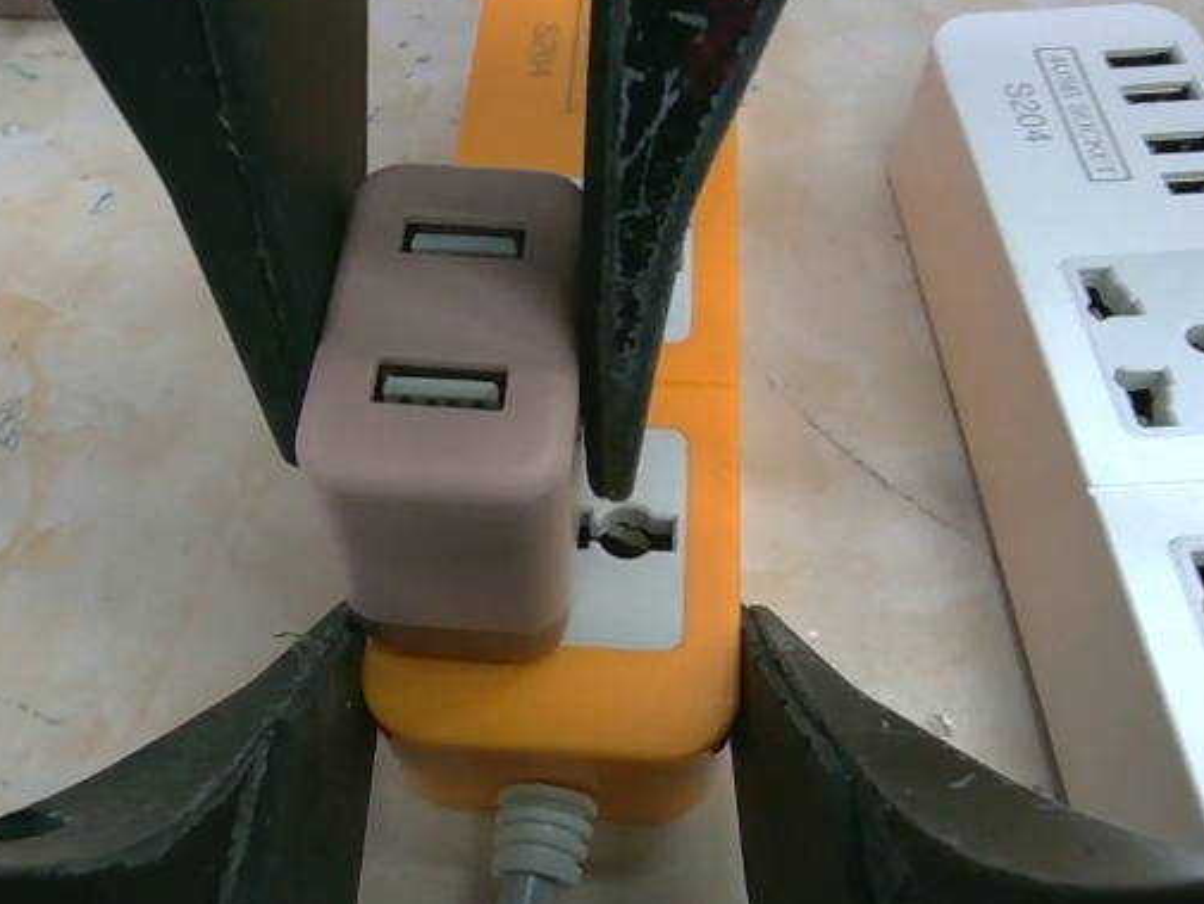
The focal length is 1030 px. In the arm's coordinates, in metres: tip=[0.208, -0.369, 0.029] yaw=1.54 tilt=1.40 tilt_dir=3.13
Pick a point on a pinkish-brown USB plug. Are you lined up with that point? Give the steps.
Pinkish-brown USB plug: at (447, 404)
Spot straight below the gripper: (553, 632)
Error right in the image: about -0.004 m
Error up in the image: about -0.003 m
Image right, in the arm's axes = (cos(yaw), sin(yaw)) = (cos(1.54), sin(1.54)) = (0.031, 1.000)
Image up, in the arm's axes = (-sin(yaw), cos(yaw)) = (-1.000, 0.031)
Move = error right * image right + error up * image up = -0.004 * (0.031, 1.000) + (-0.003) * (-1.000, 0.031) = (0.003, -0.004) m
Target = tip + move = (0.208, -0.369) + (0.003, -0.004) = (0.211, -0.373) m
Distance to move = sqrt(0.003^2 + (-0.004)^2) = 0.005 m
Lined up (within 0.02 m)? 0.005 < 0.02, so yes
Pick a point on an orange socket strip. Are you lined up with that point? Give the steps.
Orange socket strip: at (549, 726)
Spot straight below the gripper: (553, 632)
Error right in the image: about 0.002 m
Error up in the image: about -0.020 m
Image right, in the arm's axes = (cos(yaw), sin(yaw)) = (cos(1.54), sin(1.54)) = (0.031, 1.000)
Image up, in the arm's axes = (-sin(yaw), cos(yaw)) = (-1.000, 0.031)
Move = error right * image right + error up * image up = 0.002 * (0.031, 1.000) + (-0.020) * (-1.000, 0.031) = (0.020, 0.001) m
Target = tip + move = (0.208, -0.369) + (0.020, 0.001) = (0.228, -0.368) m
Distance to move = sqrt(0.020^2 + 0.001^2) = 0.02002 m
Lined up (within 0.02 m)? 0.02002 >= 0.02, so no
